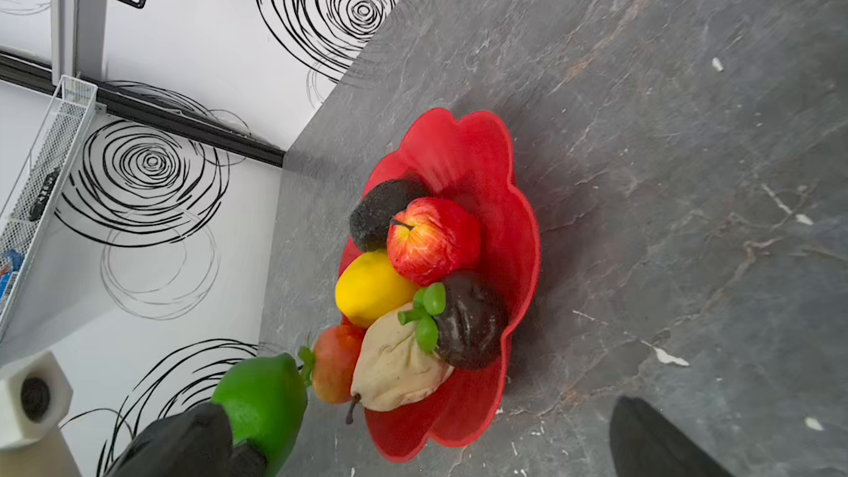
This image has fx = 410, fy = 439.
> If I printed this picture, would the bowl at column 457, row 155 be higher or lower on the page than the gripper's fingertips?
Higher.
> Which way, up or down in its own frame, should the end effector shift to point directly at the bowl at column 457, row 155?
Down.
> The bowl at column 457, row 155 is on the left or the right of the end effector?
Right.
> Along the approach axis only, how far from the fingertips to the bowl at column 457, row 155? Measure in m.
Approx. 0.271 m.
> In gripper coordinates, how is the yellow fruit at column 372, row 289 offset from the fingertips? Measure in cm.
Left by 3.5 cm, down by 14.3 cm and forward by 21.3 cm.
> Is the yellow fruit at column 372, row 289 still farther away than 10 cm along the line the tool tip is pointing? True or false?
True.
